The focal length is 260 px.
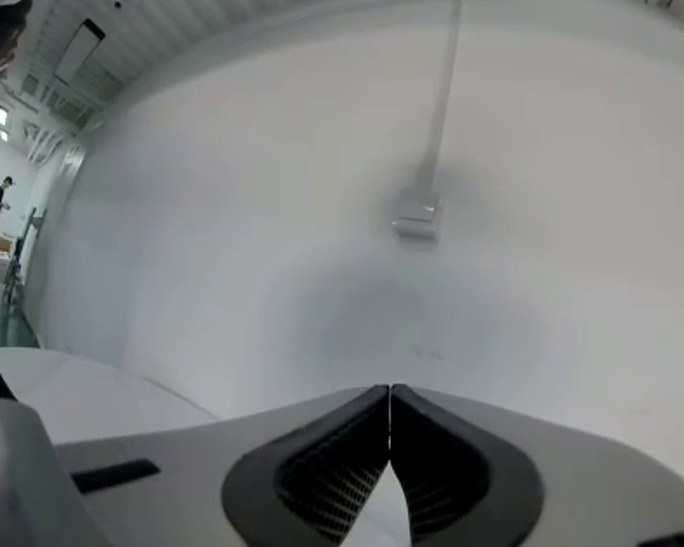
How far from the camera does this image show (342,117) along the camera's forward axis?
0.662 meters

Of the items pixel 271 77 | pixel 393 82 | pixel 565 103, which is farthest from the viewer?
pixel 271 77

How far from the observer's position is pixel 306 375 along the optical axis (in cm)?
54.7

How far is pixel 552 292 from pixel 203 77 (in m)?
1.679

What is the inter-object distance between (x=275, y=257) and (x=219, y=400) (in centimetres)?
38.9

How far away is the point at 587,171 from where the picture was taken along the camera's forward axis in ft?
1.262

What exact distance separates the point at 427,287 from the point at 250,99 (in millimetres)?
918

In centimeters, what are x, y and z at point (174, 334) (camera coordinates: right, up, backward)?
(-50.6, -18.1, -74.5)

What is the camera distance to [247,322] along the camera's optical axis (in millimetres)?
638

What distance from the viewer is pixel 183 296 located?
75.9 centimetres

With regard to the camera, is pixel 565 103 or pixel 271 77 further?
pixel 271 77

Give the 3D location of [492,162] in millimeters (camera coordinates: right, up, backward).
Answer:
(314, 240, -475)

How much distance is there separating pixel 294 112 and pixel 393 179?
43.5cm

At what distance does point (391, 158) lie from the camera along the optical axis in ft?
1.881

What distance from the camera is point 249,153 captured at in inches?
30.61

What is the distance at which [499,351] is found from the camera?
0.407 m

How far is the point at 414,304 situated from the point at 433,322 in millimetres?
49

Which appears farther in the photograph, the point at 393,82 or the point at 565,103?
the point at 393,82

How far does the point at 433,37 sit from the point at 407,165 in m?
0.513

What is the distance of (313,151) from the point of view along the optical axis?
2.203 ft

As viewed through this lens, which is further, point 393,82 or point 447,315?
point 393,82

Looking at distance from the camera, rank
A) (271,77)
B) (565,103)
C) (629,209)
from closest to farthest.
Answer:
(629,209)
(565,103)
(271,77)

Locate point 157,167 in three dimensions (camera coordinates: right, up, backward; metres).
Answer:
(-0.832, 0.450, -1.033)
